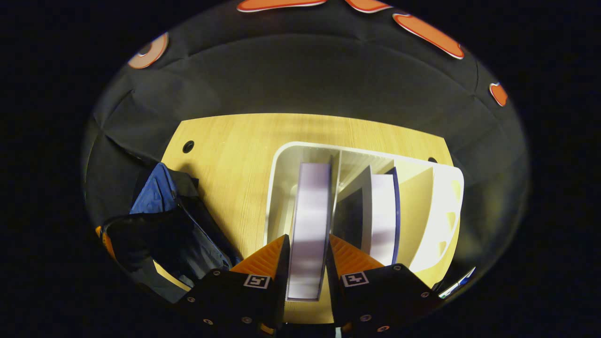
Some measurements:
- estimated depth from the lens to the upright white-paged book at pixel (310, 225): 115 millimetres
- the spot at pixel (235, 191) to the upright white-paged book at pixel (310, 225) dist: 297 millimetres
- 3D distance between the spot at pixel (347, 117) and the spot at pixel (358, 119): 37 millimetres
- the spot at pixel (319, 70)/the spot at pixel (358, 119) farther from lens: the spot at pixel (358, 119)
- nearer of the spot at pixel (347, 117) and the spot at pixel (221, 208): the spot at pixel (221, 208)
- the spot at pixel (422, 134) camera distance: 396 millimetres
